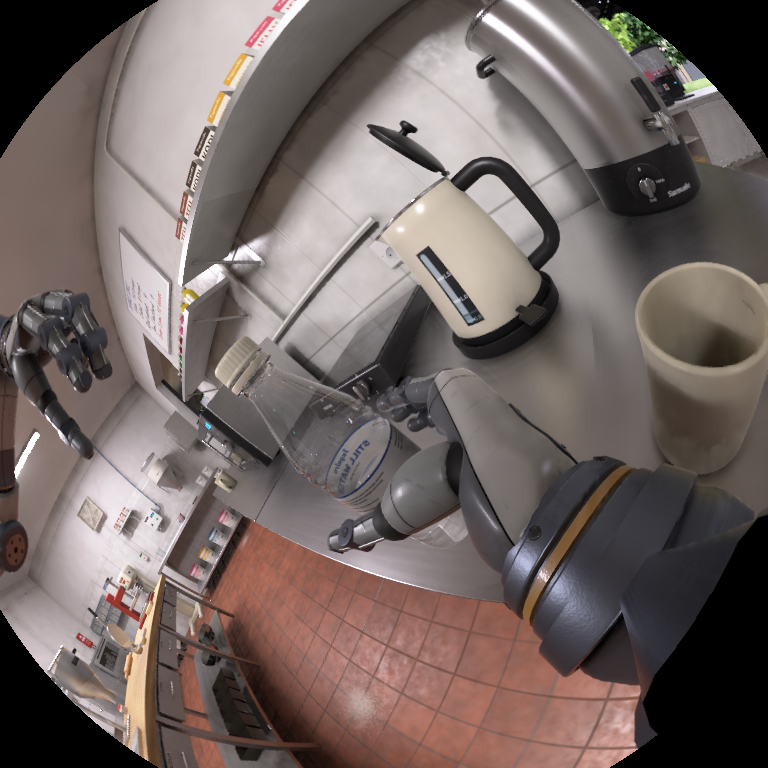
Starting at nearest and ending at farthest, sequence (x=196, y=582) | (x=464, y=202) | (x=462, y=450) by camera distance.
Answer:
(x=462, y=450) → (x=464, y=202) → (x=196, y=582)

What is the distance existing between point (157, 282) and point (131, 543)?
4300mm

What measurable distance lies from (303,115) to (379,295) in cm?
57.2

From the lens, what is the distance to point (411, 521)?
0.329 feet

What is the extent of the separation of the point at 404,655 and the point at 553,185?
1.702 m

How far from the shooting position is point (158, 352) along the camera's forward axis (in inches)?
88.36

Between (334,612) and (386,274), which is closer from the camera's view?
(386,274)

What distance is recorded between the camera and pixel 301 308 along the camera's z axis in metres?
0.899

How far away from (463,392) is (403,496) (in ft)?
0.166

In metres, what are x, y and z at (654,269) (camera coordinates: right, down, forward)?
(0.307, -0.130, 0.172)

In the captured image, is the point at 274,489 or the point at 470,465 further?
the point at 274,489

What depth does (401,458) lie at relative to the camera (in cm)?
15.9

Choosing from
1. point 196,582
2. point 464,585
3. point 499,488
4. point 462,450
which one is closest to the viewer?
point 499,488

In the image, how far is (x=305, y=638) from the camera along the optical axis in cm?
114.1

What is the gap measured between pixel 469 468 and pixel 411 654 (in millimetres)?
1338

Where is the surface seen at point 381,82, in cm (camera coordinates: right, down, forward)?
(-0.5, -65.7, 31.5)

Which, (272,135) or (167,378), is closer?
(272,135)

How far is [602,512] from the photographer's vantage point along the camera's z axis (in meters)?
0.042

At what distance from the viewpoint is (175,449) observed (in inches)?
135.56

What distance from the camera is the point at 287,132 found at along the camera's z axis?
44.5 centimetres

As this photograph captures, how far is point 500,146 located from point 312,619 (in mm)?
2357

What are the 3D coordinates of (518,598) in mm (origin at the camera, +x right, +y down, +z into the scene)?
(35, 56, 48)

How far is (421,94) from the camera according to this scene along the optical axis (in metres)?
0.323
